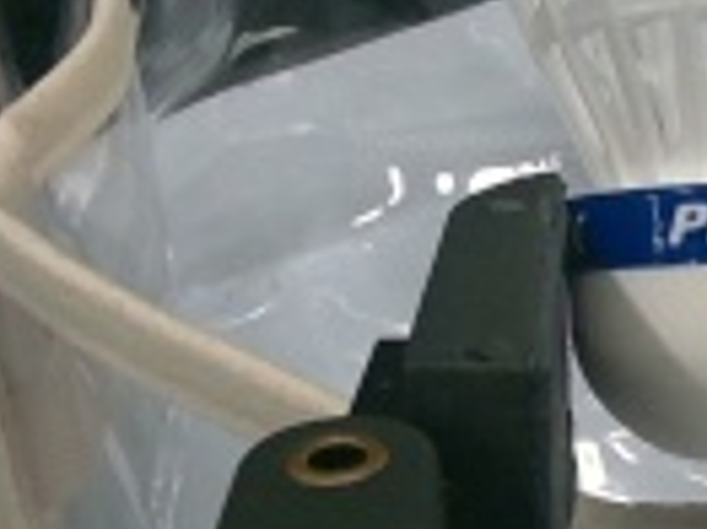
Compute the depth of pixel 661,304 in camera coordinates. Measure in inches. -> Roughly 3.8 inches.
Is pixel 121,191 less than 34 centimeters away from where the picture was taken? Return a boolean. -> False
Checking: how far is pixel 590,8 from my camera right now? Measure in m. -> Roughly 0.102 meters.
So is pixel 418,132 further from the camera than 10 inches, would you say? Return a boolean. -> True
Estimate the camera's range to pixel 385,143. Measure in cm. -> Roughly 45.6 centimeters.
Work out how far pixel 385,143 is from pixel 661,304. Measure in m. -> Roughly 0.363 meters.
